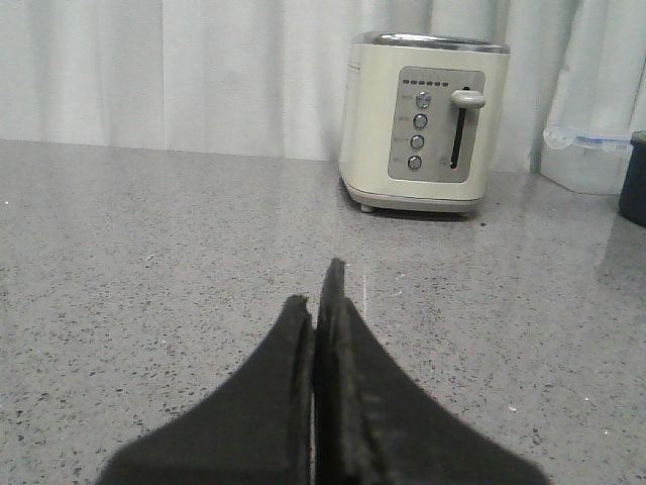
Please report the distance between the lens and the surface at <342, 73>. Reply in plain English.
Along the camera's viewing axis, the surface at <342, 73> is 72.8 centimetres out.

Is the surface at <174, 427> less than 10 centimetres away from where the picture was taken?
yep

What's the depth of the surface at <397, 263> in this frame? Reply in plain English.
The z-distance from the camera to the surface at <397, 263> is 41.4 centimetres.

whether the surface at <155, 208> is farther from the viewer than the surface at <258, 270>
yep

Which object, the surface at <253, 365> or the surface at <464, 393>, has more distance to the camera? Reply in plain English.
Ranking the surface at <253, 365> and the surface at <464, 393> by depth, the farther comes out as the surface at <464, 393>.

